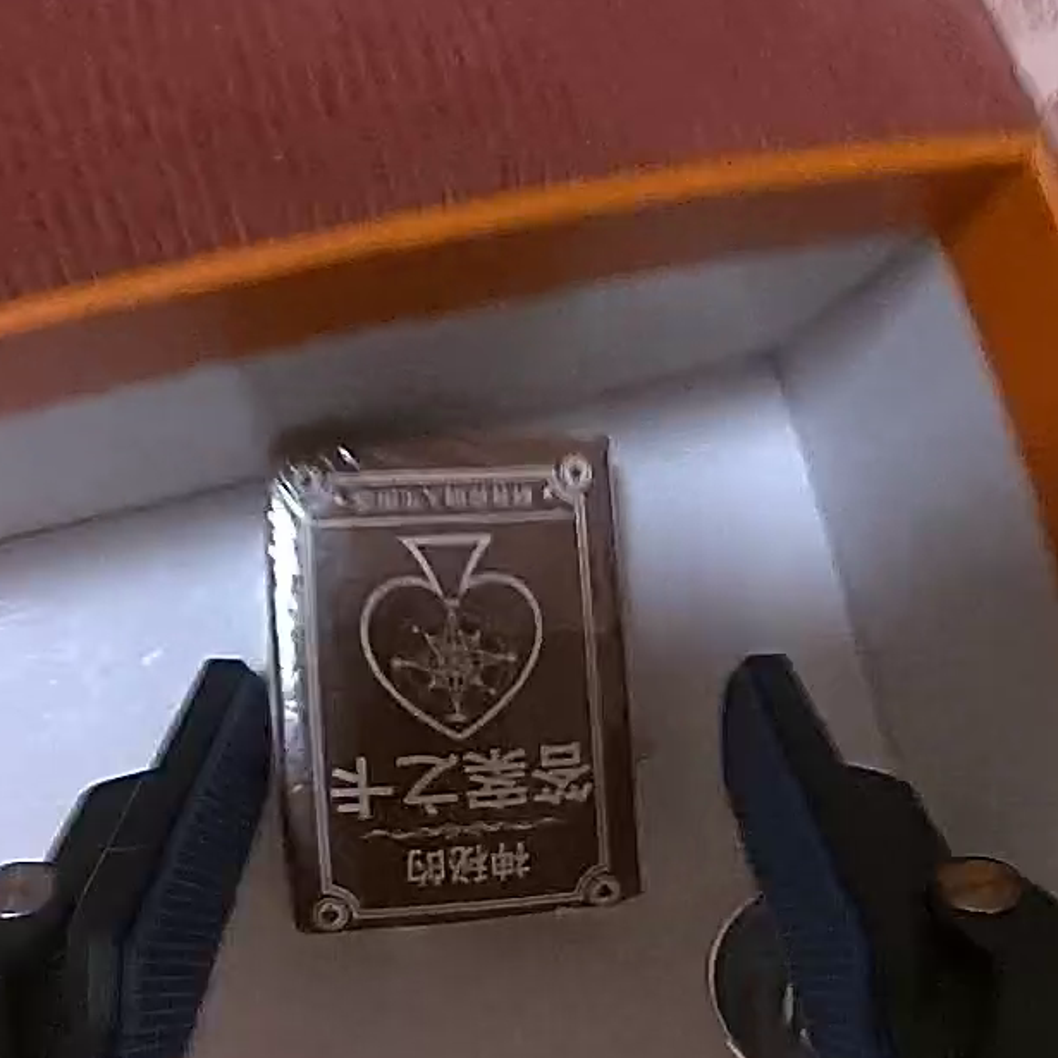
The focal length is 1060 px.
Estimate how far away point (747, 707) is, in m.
0.103
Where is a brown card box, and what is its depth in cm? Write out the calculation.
Pixel: (444, 587)
Endpoints: (279, 695), (621, 669)
Size in pixels = sqrt((621 - 279)**2 + (695 - 669)**2) = 343 px
Real size ~ 4.0 cm
Depth = focal length * real size / size in pixels = 1060 * 4.0 / 343 = 12.4 cm
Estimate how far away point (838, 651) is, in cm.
14.3
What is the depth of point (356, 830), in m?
0.113
